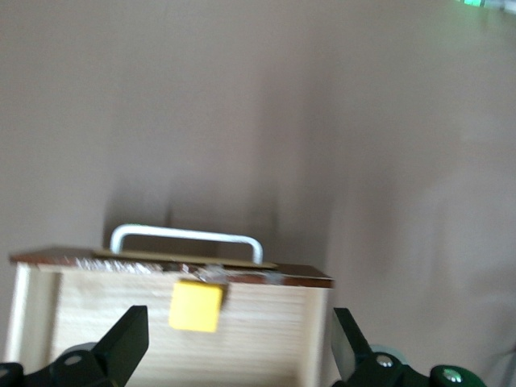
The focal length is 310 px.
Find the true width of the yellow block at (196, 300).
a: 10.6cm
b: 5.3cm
b
